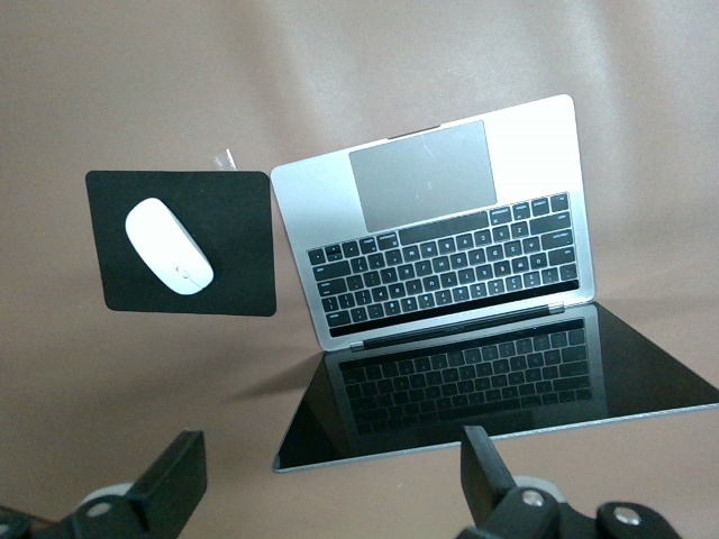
<question>If a text caption were centered exactly between the mouse and the laptop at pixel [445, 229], on which side of the caption would the laptop be: right or left?</question>
<answer>right</answer>
<question>If the arm must stay on the far side of the mouse from the laptop, which side of the mouse should it be on, left or right?</question>
<answer>left</answer>
